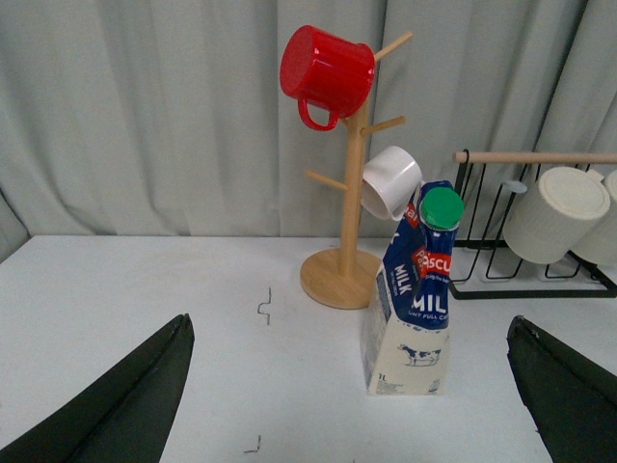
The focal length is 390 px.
Gripper yanks the cup sideways, camera view: which way does it go, left or right?
left
If grasping right here misses the cup, was the gripper too far to the right or left in the camera view?
left
